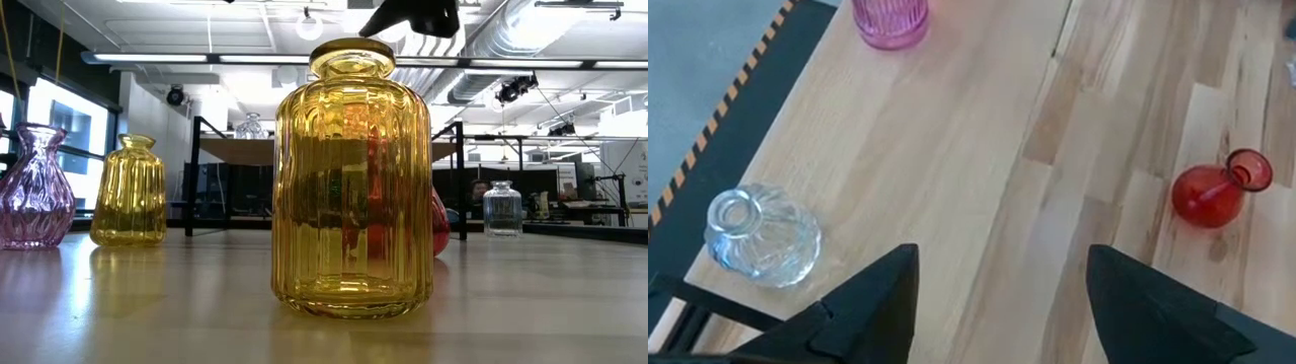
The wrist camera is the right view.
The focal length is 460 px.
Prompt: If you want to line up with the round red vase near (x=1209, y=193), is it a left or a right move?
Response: Right

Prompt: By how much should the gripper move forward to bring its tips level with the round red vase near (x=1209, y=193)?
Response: 32.9 cm

